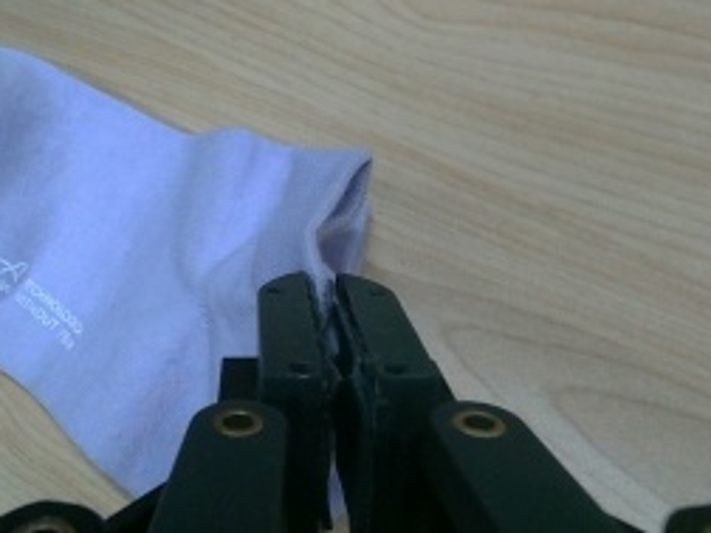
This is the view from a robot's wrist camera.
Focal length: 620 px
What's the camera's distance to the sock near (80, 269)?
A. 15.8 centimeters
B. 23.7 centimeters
A
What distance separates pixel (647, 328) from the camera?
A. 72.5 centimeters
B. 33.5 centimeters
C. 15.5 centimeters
C
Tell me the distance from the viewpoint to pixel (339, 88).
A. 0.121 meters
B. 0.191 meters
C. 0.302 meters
B
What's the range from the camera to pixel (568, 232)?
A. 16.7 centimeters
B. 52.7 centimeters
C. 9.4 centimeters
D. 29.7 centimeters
A
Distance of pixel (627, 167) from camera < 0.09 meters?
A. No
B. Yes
A
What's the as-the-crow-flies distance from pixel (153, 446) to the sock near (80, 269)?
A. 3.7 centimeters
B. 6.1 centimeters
B
